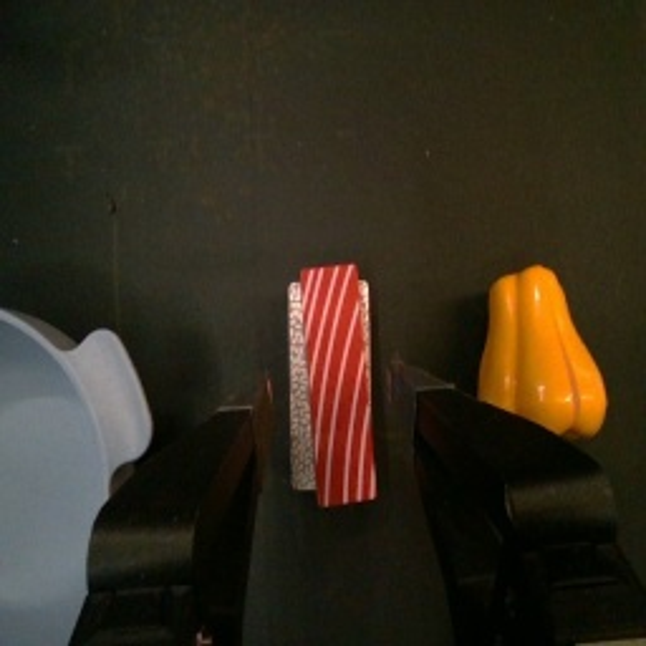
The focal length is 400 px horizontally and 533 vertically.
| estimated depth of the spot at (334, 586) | 19.1 cm |
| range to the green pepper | green pepper not visible |
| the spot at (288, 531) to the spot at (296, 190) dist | 12.5 cm |
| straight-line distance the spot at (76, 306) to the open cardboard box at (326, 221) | not found |
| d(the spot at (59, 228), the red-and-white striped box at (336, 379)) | 14.3 cm |
